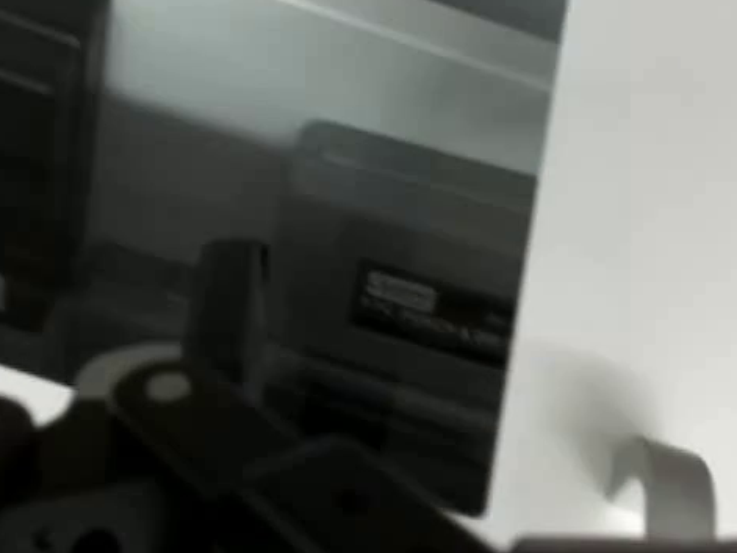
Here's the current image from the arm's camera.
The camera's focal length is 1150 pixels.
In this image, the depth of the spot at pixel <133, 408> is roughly 11 cm.
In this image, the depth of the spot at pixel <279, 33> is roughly 43 cm.
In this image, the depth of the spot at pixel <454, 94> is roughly 44 cm.
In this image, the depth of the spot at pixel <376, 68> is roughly 43 cm.
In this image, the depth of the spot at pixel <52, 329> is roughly 54 cm.
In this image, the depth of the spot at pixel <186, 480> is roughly 10 cm.
